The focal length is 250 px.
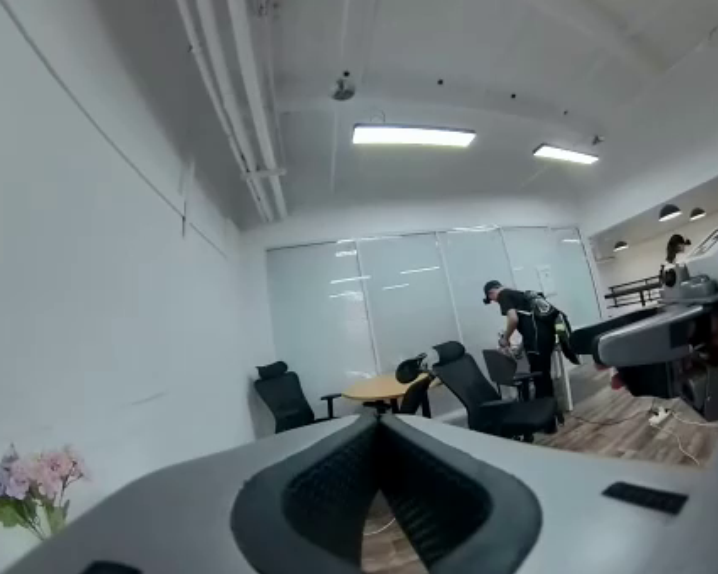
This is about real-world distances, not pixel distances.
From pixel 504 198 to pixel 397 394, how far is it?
363.2 cm

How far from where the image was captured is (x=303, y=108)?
2359 millimetres

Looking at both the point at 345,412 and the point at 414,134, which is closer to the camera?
the point at 414,134

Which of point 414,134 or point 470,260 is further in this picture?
point 470,260

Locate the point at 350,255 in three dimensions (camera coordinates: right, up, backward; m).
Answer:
(-0.106, 0.385, -3.119)

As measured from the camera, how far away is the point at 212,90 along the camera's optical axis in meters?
1.225

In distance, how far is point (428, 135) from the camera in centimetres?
216.4

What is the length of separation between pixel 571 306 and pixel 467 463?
4.891 m

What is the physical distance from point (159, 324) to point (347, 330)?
2.004 meters

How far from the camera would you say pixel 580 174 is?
13.323 feet

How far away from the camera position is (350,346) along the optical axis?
2877 millimetres

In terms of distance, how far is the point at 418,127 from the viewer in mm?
2085

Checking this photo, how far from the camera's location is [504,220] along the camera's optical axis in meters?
3.595

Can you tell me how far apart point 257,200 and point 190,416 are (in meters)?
2.113

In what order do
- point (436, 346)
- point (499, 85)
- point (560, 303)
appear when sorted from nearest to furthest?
point (436, 346) → point (499, 85) → point (560, 303)

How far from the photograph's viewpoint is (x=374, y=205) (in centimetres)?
330.3

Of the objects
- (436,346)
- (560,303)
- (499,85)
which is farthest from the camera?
(560,303)

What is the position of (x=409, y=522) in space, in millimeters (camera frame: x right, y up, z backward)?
(17, -88, -73)

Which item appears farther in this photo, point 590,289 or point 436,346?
point 590,289

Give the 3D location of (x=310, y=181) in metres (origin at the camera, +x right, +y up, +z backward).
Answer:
(-0.659, 1.398, -3.229)

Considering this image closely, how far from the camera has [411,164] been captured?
3525 millimetres

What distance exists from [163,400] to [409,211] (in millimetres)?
3264

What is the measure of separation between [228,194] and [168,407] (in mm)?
2364
